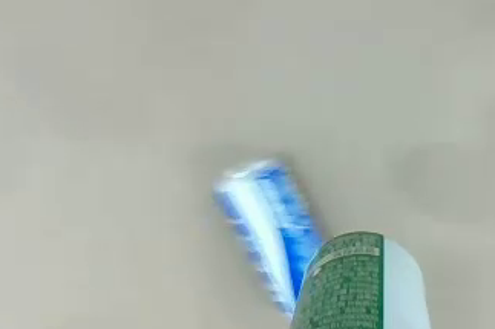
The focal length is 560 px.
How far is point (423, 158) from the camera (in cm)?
39.0
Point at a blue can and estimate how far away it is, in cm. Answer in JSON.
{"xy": [264, 205], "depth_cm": 36.3}
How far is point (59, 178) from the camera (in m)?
0.465
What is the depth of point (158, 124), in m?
0.428
